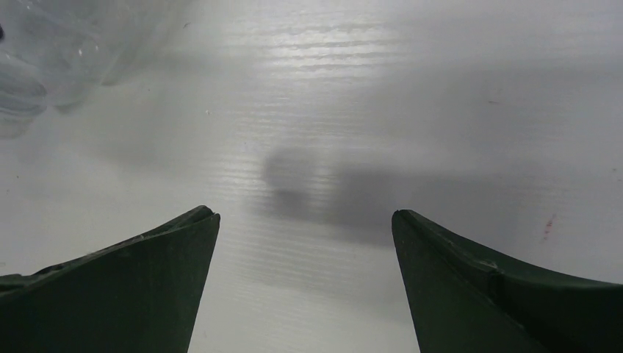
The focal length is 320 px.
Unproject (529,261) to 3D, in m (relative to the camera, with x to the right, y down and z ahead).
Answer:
(0.111, 0.043, 0.158)

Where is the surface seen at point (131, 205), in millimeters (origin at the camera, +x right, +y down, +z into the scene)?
(-117, 20, 207)

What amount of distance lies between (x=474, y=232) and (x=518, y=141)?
4.9 cm

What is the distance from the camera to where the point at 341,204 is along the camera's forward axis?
6.83 inches

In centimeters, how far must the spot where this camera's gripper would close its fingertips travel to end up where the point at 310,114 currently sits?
5.2

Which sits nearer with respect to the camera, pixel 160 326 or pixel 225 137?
pixel 160 326

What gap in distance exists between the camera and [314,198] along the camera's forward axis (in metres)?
0.176

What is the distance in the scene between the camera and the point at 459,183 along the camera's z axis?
0.156 m

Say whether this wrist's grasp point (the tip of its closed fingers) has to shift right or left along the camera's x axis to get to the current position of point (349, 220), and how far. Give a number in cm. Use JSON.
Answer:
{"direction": "right", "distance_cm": 2.5}

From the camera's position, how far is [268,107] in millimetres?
169

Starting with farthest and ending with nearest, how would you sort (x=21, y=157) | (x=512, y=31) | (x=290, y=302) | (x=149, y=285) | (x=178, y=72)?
(x=21, y=157), (x=290, y=302), (x=178, y=72), (x=512, y=31), (x=149, y=285)

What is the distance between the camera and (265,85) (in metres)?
0.166

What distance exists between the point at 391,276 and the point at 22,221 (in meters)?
0.269

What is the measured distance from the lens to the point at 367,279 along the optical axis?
0.597 feet

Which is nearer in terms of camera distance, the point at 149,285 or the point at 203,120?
the point at 149,285

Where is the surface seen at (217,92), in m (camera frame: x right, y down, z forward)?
(-0.050, -0.045, 0.173)

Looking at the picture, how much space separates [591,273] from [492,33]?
0.411ft

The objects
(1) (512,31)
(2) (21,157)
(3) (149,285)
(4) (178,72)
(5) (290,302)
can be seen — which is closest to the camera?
(3) (149,285)

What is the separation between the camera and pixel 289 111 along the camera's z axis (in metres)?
0.166

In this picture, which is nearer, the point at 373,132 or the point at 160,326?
the point at 160,326

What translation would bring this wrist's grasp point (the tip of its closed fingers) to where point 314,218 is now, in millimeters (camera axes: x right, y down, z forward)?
(5, 6, 30)

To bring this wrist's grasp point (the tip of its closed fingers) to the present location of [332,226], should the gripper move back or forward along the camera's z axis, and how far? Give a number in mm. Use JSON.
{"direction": "forward", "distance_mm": 29}

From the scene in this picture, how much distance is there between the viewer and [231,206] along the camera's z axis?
190 millimetres

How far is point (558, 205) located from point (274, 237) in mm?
146

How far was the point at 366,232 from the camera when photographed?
174 millimetres

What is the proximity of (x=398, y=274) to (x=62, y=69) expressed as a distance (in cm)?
23.6

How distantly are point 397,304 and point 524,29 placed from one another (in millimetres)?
151
